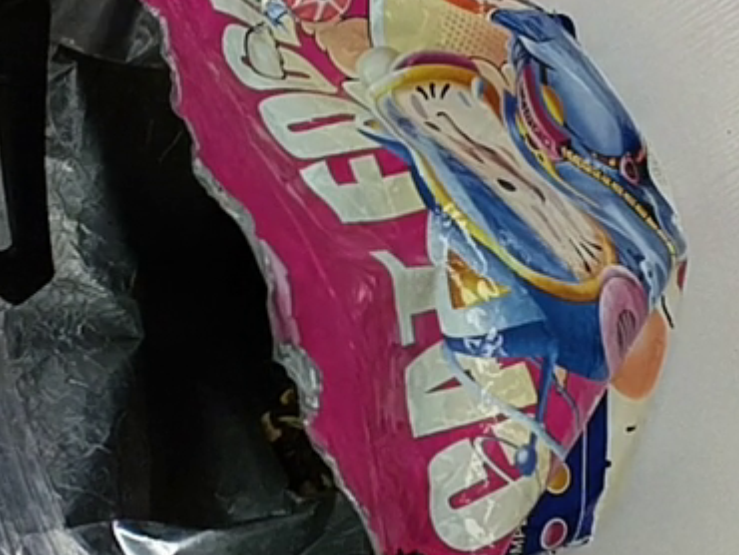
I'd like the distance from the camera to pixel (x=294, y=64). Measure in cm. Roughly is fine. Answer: 14
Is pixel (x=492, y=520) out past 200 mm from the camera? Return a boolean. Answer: False
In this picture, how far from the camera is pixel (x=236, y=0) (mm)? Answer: 140
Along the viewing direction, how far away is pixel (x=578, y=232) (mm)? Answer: 169
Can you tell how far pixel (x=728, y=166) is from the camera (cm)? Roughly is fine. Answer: 32
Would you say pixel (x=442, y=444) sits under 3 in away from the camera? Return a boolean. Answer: False
